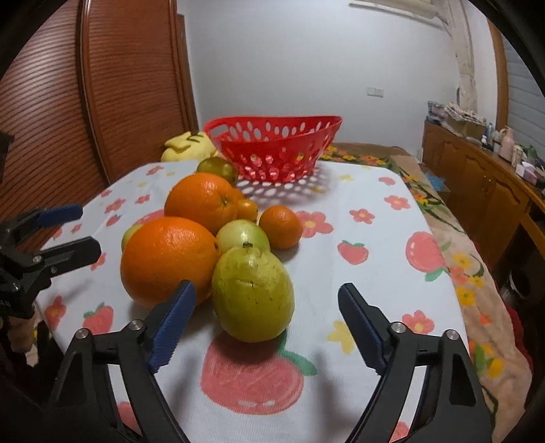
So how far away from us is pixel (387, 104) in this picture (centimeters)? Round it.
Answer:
Approximately 162cm
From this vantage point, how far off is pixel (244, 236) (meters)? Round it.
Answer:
Approximately 0.18m
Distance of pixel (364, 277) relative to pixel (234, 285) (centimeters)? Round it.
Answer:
Approximately 13cm
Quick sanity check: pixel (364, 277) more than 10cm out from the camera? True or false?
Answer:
True
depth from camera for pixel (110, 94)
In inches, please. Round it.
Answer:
Approximately 25in
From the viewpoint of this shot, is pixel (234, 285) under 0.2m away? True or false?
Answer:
True
